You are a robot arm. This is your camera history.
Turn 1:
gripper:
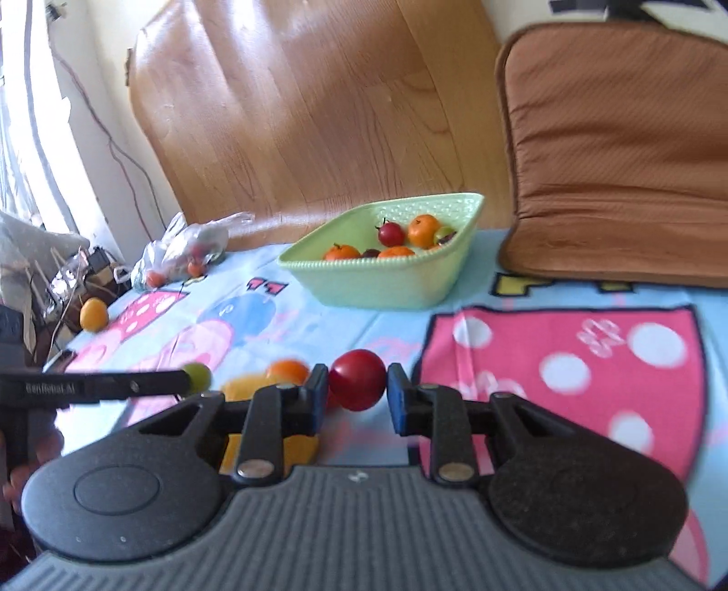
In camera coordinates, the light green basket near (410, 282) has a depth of 25 centimeters.
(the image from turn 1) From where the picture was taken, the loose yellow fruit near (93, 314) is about 50 centimeters away.
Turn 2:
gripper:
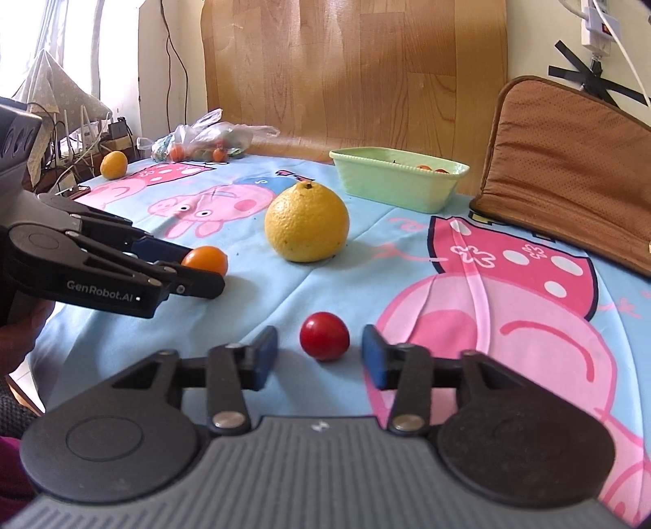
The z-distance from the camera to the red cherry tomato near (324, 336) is 14 centimeters.
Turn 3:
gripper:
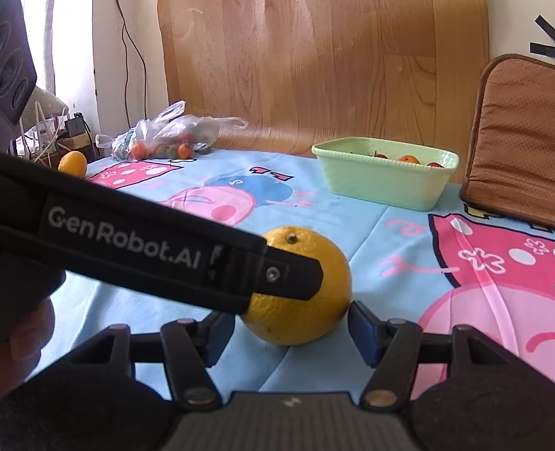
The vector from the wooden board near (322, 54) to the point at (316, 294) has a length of 51 centimeters.
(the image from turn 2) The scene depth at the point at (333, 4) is 44 centimeters.
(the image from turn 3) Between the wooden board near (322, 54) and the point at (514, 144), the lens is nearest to the point at (514, 144).
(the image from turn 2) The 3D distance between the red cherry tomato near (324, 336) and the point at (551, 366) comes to 14 centimeters.
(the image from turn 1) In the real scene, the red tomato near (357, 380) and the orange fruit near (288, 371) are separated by 7 centimeters, point to point.
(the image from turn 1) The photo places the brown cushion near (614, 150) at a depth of 26 centimeters.
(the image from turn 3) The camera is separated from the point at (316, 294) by 13 centimeters.
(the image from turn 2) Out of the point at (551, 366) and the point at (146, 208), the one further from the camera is the point at (146, 208).
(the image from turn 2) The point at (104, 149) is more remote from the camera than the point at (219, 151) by 11 centimeters.
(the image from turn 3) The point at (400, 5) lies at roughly 37 centimeters from the camera.
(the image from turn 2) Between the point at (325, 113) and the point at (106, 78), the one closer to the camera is the point at (325, 113).
